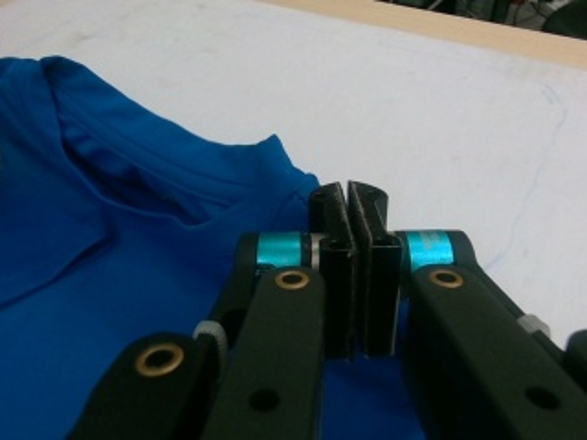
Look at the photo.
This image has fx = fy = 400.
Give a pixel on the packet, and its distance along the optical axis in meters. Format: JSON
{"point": null, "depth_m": null}
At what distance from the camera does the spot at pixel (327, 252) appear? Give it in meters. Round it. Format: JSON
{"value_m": 0.08}
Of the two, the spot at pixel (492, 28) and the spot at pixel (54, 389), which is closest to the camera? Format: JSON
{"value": "spot at pixel (54, 389)"}
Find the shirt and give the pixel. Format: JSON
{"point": [54, 248]}
